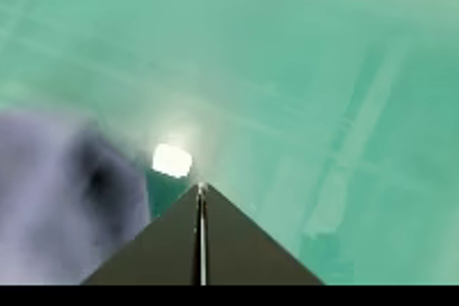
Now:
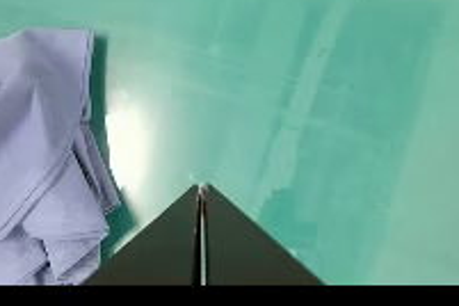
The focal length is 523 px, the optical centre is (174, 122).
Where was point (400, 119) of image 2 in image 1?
[453, 171]
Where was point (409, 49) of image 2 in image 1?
out of view
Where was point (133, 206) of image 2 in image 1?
hidden
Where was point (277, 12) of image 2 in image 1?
[334, 58]
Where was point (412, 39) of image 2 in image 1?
out of view
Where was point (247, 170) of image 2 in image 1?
[296, 207]
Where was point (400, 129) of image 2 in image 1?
[453, 180]
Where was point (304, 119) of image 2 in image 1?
[355, 163]
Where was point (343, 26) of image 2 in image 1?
[399, 75]
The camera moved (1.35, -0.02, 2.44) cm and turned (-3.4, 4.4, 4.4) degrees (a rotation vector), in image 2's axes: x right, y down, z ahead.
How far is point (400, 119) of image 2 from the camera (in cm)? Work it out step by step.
Match in image 1: (453, 171)
Lens distortion: small
Corrected for the turn = (453, 171) rotated by (3.4, -4.4, -4.4) degrees = (404, 119)
Disparity in x = 404 - 400 = 4 px, too small to triangulate
Estimated depth ≈ 45.9 cm
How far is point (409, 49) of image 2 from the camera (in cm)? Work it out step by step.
Match in image 1: out of view, so can't triangulate
Estimated depth ≈ 46.8 cm
